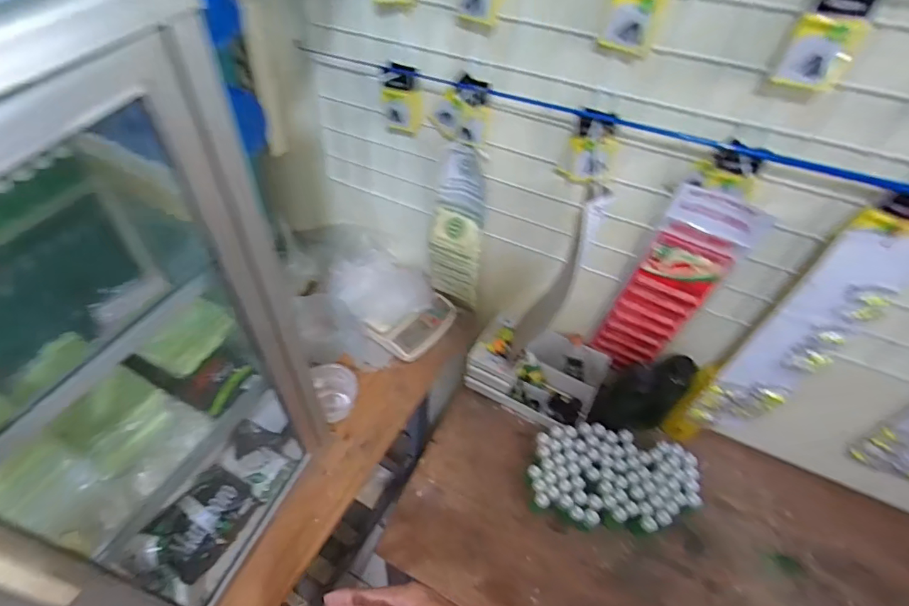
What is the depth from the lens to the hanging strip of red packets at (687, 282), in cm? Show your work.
Opposite edges: (740, 197), (613, 363)
Actual size parallel to the image plane ≈ 31.5 cm
Size in pixels = √((740 − 613)² + (363 − 197)²) = 209 px
Focal length ≈ 490 px
Distance from the camera = focal length × actual size ÷ size in pixels = 490 × 31.5 ÷ 209 = 73.9 cm
